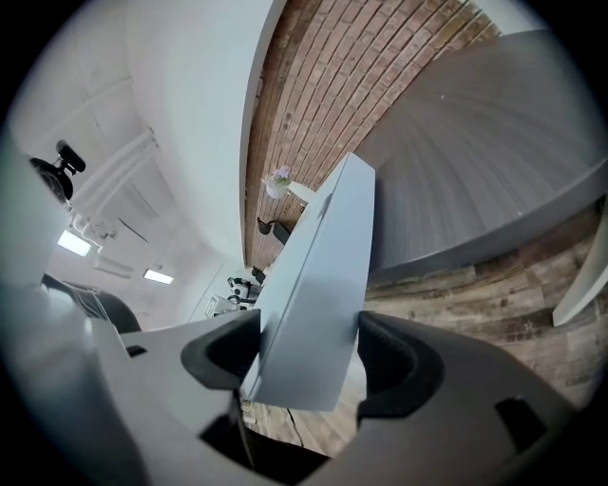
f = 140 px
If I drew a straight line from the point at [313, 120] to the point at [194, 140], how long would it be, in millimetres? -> 1041 mm
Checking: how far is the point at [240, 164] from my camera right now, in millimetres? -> 994 mm
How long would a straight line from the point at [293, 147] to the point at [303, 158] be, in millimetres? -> 100 mm
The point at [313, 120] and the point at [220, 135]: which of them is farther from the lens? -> the point at [220, 135]
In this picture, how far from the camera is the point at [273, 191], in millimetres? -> 834 mm
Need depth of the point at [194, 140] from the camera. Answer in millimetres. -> 885 mm
